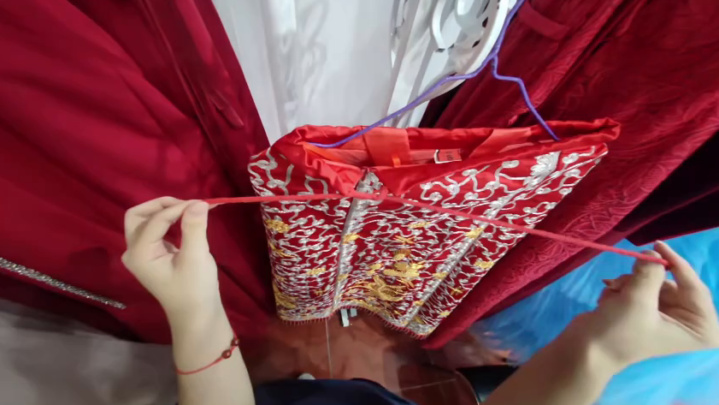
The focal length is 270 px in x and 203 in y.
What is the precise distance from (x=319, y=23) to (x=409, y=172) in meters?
0.471

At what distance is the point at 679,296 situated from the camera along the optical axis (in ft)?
0.840

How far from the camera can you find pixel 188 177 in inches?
12.88

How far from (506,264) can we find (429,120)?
398 millimetres

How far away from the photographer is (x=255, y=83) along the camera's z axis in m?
0.513

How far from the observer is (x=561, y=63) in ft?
0.908

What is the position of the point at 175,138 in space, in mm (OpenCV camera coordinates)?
(-202, -94, 275)

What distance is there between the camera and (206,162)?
342 mm

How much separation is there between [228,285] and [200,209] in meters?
0.599

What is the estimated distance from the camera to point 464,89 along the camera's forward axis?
453mm

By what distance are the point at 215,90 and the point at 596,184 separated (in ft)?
1.699

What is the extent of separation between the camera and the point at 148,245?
21.5cm

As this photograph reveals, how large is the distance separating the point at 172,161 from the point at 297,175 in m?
0.152

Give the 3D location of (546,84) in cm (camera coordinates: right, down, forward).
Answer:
(22.1, -18.5, 29.6)

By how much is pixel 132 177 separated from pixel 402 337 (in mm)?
1395

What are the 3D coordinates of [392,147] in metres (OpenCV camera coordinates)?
(0.034, -0.076, 0.266)

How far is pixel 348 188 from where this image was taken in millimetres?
232

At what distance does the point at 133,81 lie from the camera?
0.658 ft

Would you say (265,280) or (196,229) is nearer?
(196,229)
